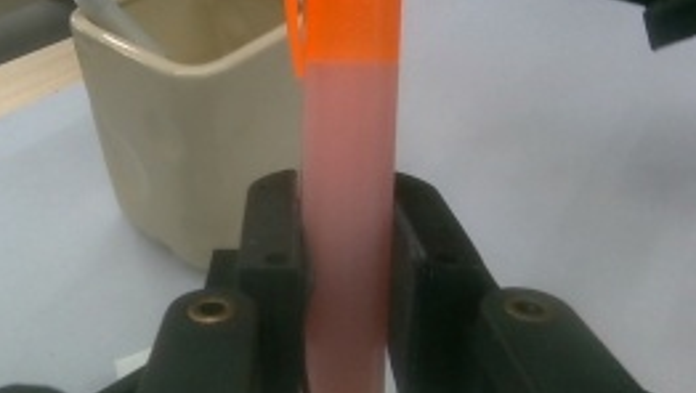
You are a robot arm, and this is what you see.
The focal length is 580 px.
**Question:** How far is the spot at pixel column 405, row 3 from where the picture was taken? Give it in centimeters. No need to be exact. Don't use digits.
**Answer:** forty-nine centimetres

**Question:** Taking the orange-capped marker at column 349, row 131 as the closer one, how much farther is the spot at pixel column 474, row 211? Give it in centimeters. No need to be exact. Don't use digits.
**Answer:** twenty-two centimetres

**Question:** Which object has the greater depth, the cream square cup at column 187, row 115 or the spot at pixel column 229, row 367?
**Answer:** the cream square cup at column 187, row 115

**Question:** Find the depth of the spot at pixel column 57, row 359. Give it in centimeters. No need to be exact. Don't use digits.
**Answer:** twenty-two centimetres

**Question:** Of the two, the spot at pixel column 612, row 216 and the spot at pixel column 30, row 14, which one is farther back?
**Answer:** the spot at pixel column 30, row 14

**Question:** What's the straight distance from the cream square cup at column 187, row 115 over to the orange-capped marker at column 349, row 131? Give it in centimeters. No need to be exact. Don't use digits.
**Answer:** twelve centimetres

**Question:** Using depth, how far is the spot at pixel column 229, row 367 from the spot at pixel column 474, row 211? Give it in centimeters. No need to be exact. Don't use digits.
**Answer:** twenty-five centimetres

